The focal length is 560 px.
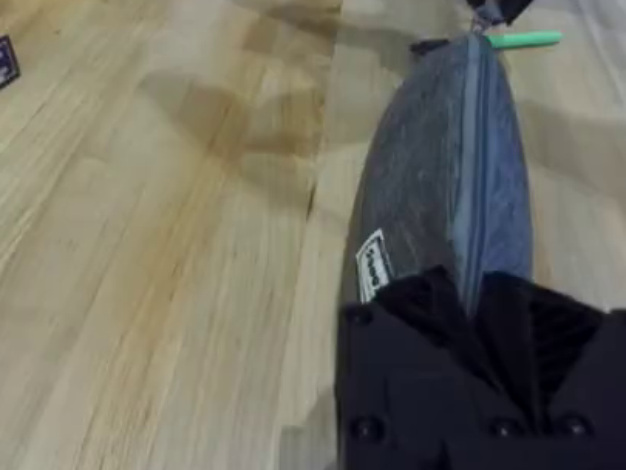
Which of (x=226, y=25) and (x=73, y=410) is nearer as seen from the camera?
(x=73, y=410)

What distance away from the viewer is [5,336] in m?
0.245

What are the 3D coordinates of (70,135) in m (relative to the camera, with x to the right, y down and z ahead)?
(-0.141, -0.058, 0.332)

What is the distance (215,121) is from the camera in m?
0.357

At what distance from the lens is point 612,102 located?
0.428 metres

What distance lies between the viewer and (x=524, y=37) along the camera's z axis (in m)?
0.462

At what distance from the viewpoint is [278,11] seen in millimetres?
455

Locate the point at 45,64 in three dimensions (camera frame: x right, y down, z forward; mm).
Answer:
(-175, -112, 374)

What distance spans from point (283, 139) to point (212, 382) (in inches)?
6.55

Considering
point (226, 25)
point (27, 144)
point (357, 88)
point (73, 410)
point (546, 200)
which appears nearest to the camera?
point (73, 410)

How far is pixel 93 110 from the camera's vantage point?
349 millimetres

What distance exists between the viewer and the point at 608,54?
1.565ft

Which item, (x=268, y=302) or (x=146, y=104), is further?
(x=146, y=104)

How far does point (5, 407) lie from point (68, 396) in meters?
0.023

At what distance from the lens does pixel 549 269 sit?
0.307 metres

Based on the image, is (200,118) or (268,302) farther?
(200,118)

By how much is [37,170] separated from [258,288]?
0.142m

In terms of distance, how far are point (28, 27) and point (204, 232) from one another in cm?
22.7

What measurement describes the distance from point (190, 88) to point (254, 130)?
0.058 metres

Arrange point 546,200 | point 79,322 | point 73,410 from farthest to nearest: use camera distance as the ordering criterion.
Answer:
point 546,200 → point 79,322 → point 73,410

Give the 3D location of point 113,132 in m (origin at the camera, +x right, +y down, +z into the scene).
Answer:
(-0.119, -0.061, 0.339)

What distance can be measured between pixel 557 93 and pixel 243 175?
0.847 ft

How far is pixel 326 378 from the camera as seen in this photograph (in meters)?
0.250
